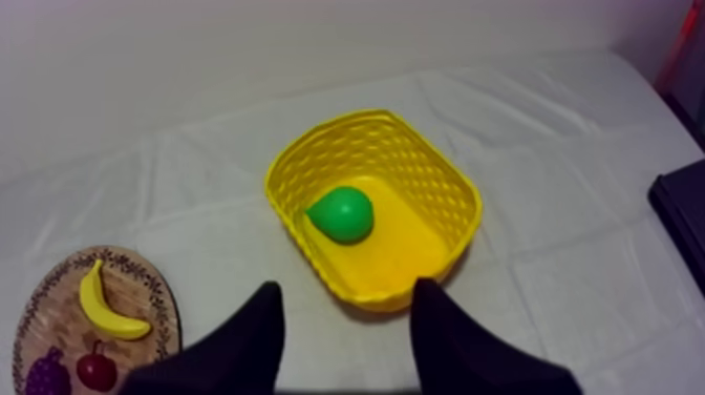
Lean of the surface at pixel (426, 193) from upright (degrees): 14°
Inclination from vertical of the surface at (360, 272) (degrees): 89°
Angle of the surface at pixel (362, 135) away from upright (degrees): 11°
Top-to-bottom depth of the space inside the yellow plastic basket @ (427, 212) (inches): 3.9in
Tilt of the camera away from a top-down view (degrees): 34°
